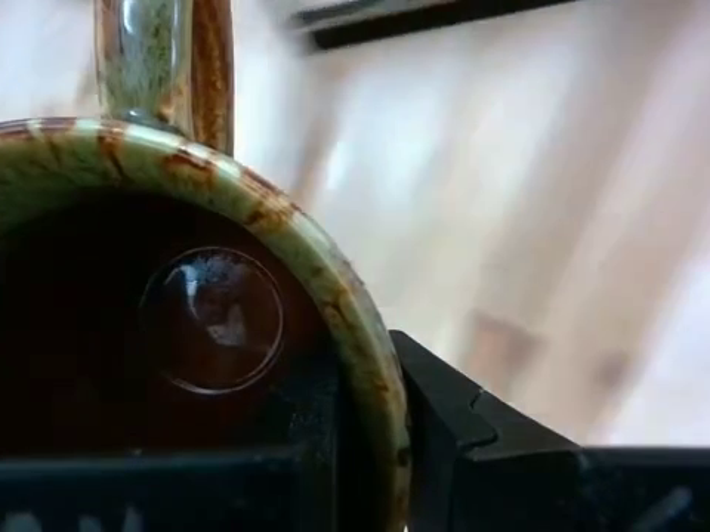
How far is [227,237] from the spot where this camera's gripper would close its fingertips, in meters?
0.046

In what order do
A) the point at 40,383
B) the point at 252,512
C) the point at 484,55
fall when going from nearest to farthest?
the point at 252,512
the point at 40,383
the point at 484,55

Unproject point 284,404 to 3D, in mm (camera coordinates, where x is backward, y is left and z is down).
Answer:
(-70, 10, 20)

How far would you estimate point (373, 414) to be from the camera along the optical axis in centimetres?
7.5

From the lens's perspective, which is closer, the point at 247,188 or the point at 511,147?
the point at 247,188

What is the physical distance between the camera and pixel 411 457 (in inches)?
2.90

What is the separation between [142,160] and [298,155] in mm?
159

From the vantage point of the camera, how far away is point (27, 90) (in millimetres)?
224

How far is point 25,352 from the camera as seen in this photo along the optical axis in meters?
0.108

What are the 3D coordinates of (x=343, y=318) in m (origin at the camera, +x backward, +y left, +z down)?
(-0.072, 0.002, 0.008)

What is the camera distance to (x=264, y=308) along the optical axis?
0.420 ft

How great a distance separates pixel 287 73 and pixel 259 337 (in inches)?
5.41

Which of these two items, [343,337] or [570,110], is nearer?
[343,337]

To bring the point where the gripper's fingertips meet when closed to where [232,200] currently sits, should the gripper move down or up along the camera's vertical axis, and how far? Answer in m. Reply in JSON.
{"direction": "up", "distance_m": 0.030}

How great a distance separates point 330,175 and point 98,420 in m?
0.143

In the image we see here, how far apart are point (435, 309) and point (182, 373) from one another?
129mm

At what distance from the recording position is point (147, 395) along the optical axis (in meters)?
0.126

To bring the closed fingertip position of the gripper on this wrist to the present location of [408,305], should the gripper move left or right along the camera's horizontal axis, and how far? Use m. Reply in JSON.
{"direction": "right", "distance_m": 0.023}

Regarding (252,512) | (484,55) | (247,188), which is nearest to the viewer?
(252,512)

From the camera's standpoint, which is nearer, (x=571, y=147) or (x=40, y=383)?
(x=40, y=383)

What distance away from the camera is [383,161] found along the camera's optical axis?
22.0 cm

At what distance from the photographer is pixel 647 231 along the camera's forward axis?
0.218 metres

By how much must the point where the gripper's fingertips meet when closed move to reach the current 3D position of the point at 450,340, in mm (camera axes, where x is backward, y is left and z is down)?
(-119, -43, 15)

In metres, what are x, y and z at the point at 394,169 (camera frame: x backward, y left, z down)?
(-0.220, -0.017, -0.044)

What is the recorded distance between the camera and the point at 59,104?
22.4cm

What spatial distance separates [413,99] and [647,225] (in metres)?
0.115

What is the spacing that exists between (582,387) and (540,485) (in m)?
0.211
